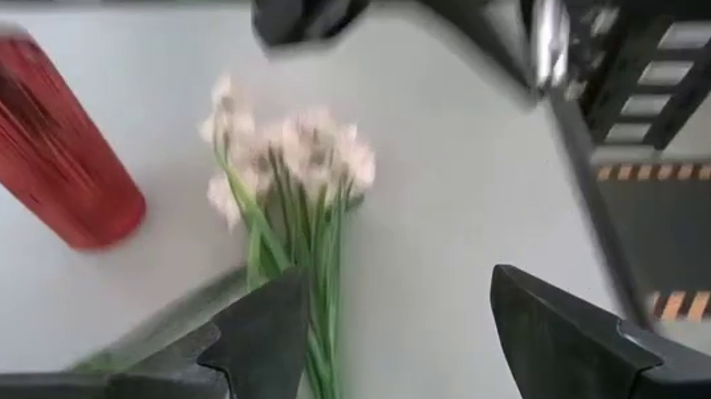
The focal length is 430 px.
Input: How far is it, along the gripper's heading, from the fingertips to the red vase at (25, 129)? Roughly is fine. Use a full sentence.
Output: The remaining forward travel before the fingers are even with the red vase at (25, 129) is 0.10m.
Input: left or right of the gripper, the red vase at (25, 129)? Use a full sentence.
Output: For alignment with the red vase at (25, 129), the direction of travel is left.
